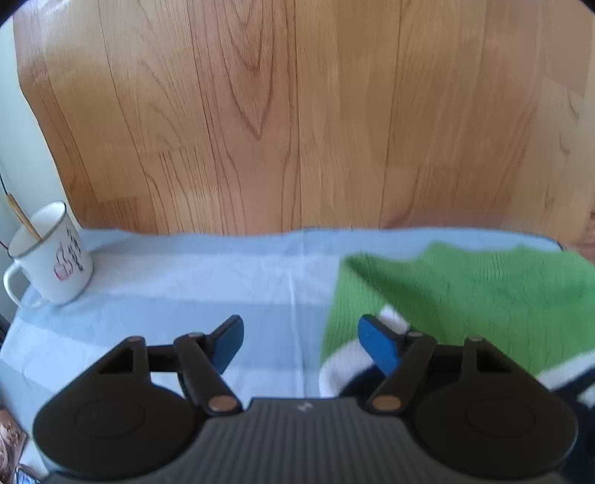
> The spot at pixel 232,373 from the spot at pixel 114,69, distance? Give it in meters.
Around 0.327 meters, point to point.
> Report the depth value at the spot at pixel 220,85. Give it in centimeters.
The spot at pixel 220,85 sits about 22.6 centimeters away.
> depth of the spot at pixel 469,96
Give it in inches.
It's 8.4 inches away.
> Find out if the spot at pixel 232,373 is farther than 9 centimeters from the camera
Yes
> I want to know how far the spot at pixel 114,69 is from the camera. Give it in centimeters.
About 19.5 centimeters.
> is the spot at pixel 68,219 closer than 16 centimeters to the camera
No
